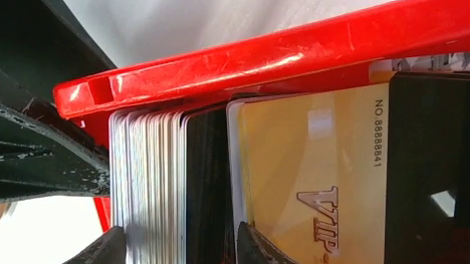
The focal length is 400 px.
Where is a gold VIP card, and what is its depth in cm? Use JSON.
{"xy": [313, 148], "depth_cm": 13.4}
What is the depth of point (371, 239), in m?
0.145
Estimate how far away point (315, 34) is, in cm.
9.5
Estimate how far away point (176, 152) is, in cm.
12.8
